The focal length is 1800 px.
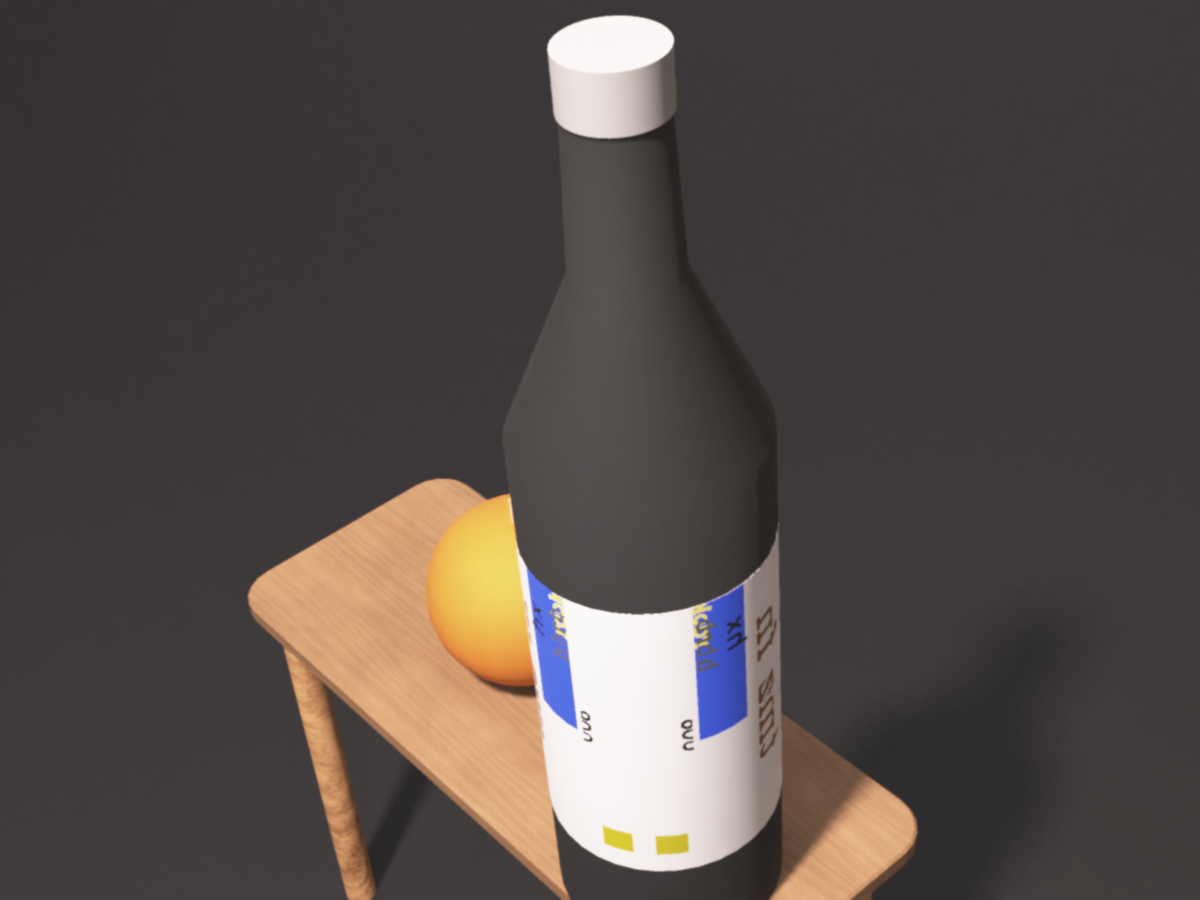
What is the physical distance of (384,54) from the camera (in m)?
1.523

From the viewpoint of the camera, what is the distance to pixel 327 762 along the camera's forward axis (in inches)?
30.36

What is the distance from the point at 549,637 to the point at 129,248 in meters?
0.876

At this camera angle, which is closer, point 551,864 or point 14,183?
point 551,864

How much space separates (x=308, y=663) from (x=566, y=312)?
0.944 ft

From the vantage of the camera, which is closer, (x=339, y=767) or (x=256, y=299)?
(x=339, y=767)

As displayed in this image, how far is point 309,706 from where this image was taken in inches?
29.51

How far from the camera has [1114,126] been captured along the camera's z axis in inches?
52.73

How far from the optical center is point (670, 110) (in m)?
0.431

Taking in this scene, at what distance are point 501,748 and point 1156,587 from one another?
44.7cm

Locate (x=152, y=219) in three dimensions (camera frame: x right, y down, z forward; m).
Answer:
(-0.332, -0.171, 1.335)

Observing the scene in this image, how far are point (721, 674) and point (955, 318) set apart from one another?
693 millimetres

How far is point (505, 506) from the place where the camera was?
2.173 feet

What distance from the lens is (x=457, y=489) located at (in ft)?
2.548

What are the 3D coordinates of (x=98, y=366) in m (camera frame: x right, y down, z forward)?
(-0.331, -0.055, 1.189)

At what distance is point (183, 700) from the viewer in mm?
942

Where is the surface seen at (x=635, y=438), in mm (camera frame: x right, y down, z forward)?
(9, -3, 464)

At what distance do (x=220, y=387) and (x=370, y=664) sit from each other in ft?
1.654

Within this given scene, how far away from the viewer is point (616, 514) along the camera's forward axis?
1.542ft

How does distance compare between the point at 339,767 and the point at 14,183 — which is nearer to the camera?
the point at 339,767

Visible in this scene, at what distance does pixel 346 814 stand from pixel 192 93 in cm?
86.4

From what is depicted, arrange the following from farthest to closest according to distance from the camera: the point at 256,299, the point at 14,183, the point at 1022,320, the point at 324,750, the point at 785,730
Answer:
the point at 14,183 → the point at 256,299 → the point at 1022,320 → the point at 324,750 → the point at 785,730

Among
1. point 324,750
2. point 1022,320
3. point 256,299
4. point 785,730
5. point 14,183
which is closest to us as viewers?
point 785,730
